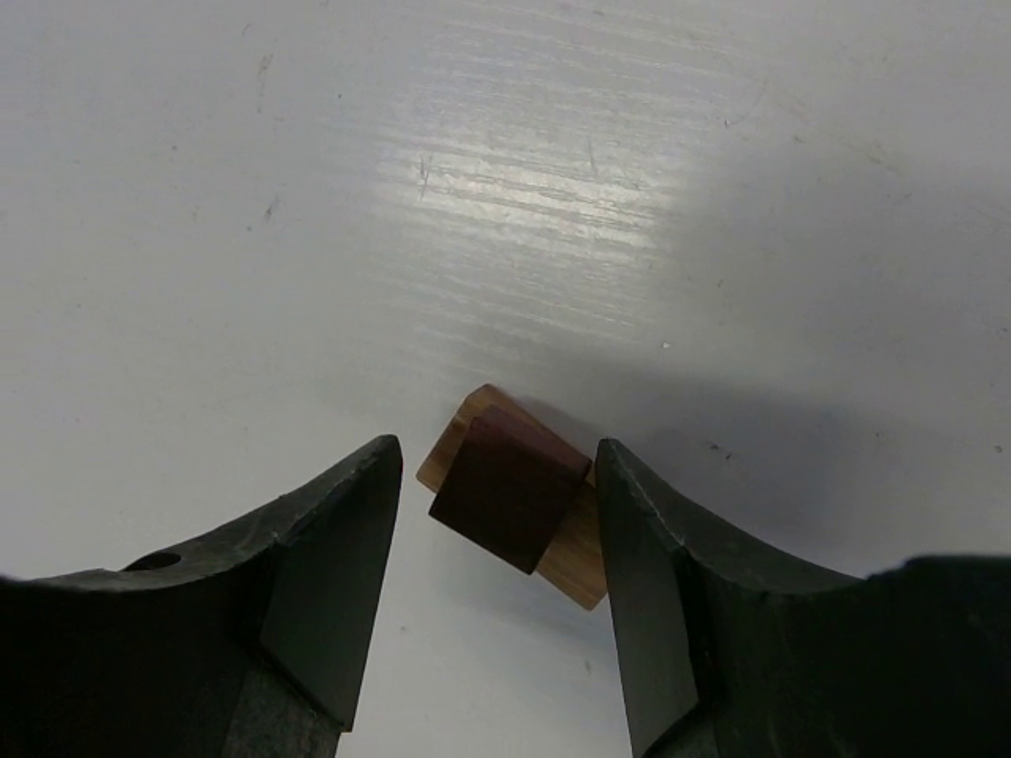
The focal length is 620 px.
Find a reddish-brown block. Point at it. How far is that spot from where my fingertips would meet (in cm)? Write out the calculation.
Where the fingertips would meet: pixel (495, 454), depth ~ 14.9 cm
Reddish-brown block: pixel (514, 480), depth ~ 14.2 cm
Ahead = object depth - fingertip depth = 14.2 - 14.9 = -0.7 cm
Right of the fingertips ~ 0.5 cm
Down from the fingertips ~ 0.5 cm
Total distance = sqrt(ahead**2 + right**2 + down**2) = sqrt((-0.7)**2 + 0.5**2 + 0.5**2) = 1.0 cm
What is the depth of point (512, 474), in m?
0.142
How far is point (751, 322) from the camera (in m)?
0.151
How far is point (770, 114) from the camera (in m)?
0.141
